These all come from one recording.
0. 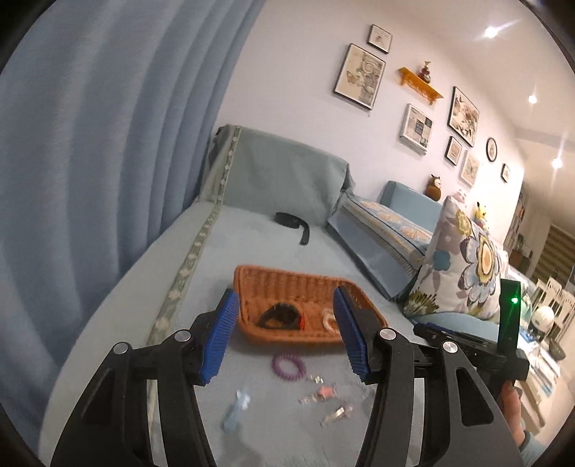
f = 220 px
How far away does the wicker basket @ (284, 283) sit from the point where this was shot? 47.5 centimetres
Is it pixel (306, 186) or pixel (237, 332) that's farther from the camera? Pixel (306, 186)
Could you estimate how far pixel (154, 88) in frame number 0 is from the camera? 38.7 centimetres
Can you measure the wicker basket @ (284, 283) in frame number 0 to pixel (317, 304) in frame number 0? 9.1 centimetres
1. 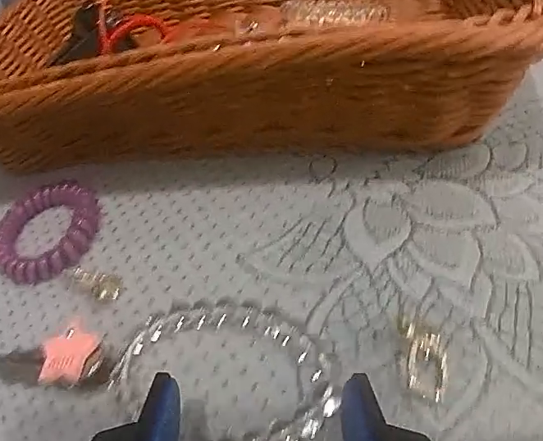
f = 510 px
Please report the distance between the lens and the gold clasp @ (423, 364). 12.9 centimetres
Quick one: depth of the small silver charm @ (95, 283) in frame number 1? 17.5 centimetres
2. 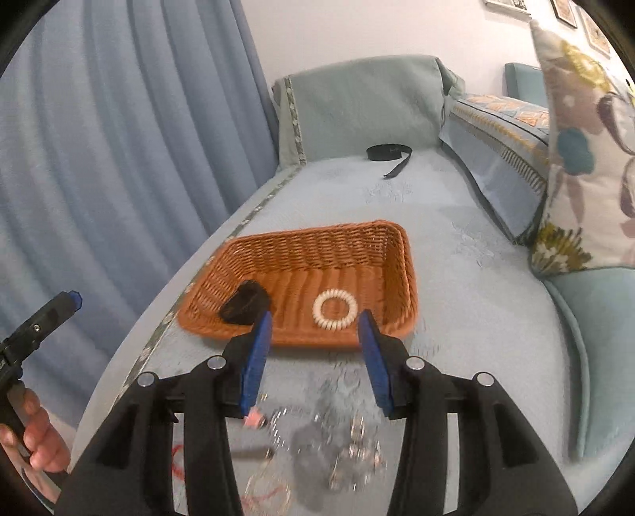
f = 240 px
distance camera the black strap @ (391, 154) 84.2 centimetres
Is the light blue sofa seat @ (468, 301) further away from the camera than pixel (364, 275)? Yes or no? No
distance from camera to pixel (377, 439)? 17.4 centimetres
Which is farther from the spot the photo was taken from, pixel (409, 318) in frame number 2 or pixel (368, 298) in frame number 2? Pixel (368, 298) in frame number 2
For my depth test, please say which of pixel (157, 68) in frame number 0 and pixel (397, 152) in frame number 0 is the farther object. Pixel (397, 152) in frame number 0
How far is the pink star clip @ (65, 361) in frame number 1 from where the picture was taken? 14.3 centimetres
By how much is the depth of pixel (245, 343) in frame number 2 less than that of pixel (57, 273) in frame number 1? 9.6 centimetres
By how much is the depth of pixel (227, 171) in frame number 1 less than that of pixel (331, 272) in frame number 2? 15.9 centimetres
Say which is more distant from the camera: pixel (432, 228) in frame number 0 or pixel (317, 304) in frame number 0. Pixel (432, 228) in frame number 0
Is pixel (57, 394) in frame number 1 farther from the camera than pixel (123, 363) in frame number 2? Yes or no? No
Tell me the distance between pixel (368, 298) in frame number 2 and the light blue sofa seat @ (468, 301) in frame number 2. 13.5 centimetres
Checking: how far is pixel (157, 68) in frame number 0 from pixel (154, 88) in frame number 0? 5.6 centimetres
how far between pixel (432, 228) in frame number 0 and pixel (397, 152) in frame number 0 69.9 centimetres
